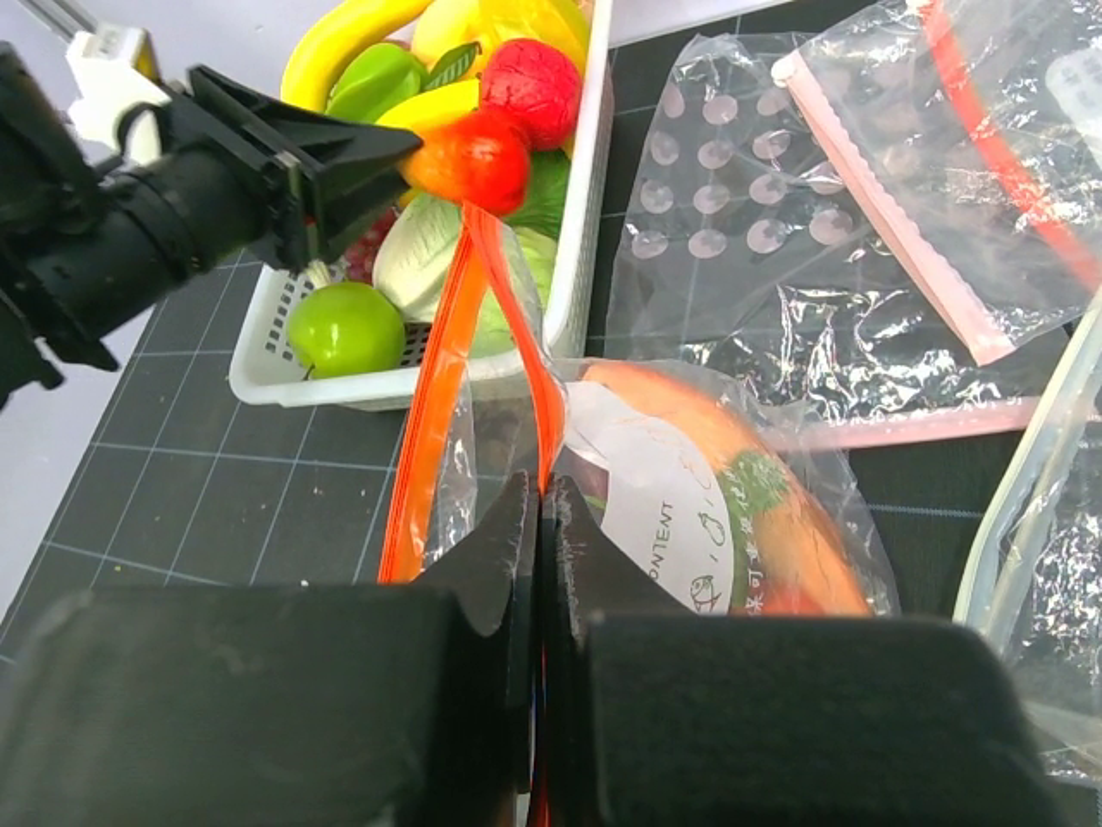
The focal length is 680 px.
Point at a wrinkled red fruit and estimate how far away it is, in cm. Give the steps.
Location: (529, 81)
Edge pixels: (491, 56), (576, 124)
Apparent size = sqrt((576 - 491)^2 + (124 - 56)^2) = 109 px
Physical size: about 6.8 cm
Distance = focal length * physical size / apparent size = 680 * 6.8 / 109 = 42.4 cm
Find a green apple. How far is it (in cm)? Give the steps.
Location: (346, 331)
Edge pixels: (287, 336), (402, 321)
Apparent size = sqrt((402 - 287)^2 + (336 - 321)^2) = 116 px
Physical size: about 7.9 cm
Distance = focal length * physical size / apparent size = 680 * 7.9 / 116 = 46.3 cm
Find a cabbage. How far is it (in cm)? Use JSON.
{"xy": [419, 245], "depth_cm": 47.4}
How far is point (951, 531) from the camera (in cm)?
32.8
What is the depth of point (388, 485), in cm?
50.2
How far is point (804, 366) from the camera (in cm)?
38.7
